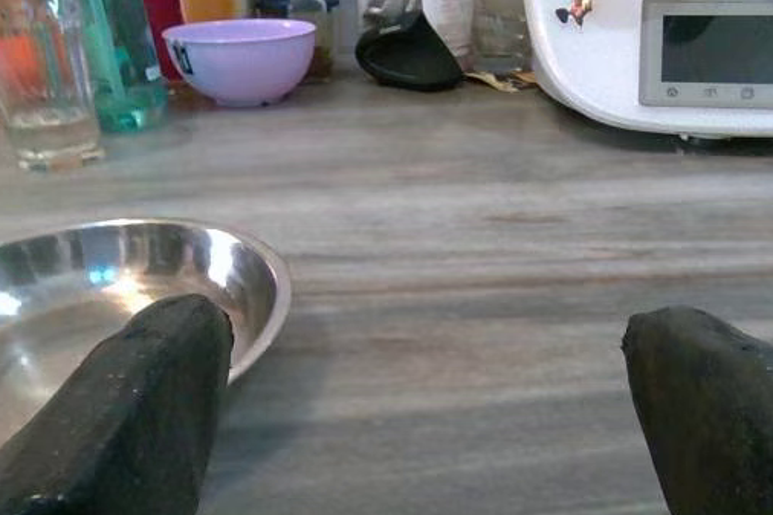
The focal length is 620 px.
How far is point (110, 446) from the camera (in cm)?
6.2
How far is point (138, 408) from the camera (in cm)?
6.7
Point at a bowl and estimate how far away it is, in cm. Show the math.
Position in the image: (213, 63)
Opposite edges: (174, 62), (309, 62)
Span in the image = 309 - 174 = 135 px
Actual span: about 11.8 cm
Depth = focal length * actual span / span in the image = 620 * 11.8 / 135 = 54.2 cm
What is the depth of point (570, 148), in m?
0.428
